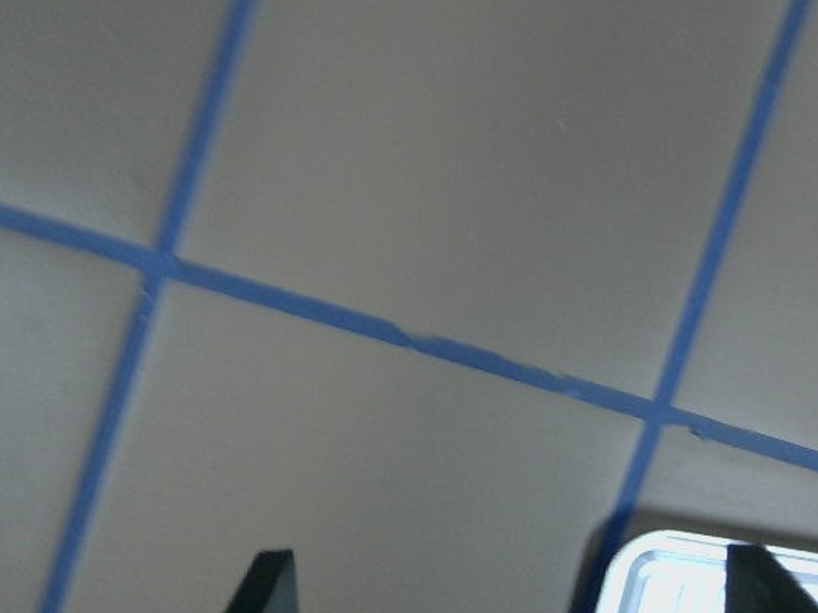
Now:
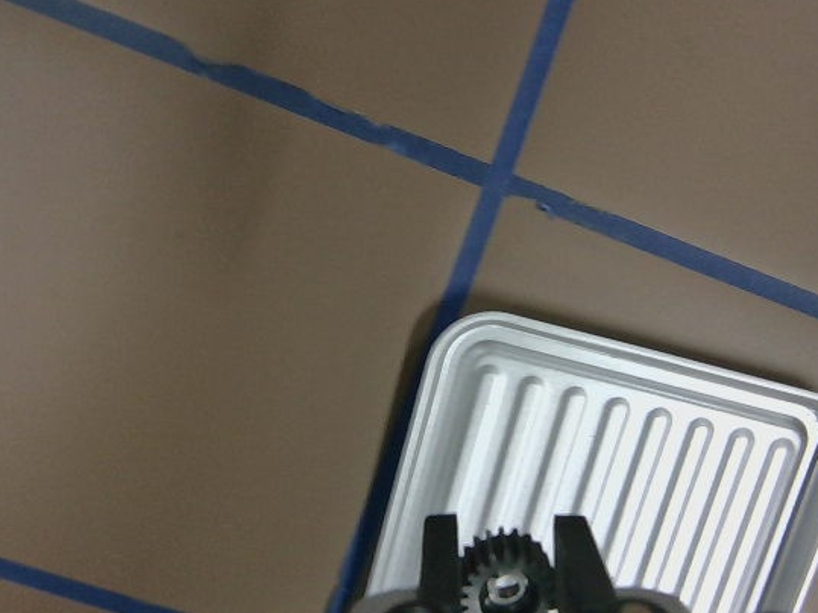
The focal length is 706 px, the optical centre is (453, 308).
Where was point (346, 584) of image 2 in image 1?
out of view
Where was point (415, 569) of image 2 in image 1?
out of view
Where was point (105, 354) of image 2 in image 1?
[319, 591]
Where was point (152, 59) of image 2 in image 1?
[365, 337]
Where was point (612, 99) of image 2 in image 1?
[750, 339]
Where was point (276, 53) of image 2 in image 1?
[471, 324]
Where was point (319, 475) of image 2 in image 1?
out of view
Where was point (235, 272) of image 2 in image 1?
[435, 509]
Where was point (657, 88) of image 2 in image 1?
[787, 327]
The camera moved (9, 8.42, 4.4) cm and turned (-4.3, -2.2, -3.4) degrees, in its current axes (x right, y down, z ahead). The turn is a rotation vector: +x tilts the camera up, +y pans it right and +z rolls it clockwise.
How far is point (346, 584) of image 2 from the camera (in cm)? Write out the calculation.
In image 1: out of view, so can't triangulate
Estimated depth ≈ 32.6 cm
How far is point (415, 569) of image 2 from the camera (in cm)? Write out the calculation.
In image 1: out of view, so can't triangulate
Estimated depth ≈ 32.4 cm
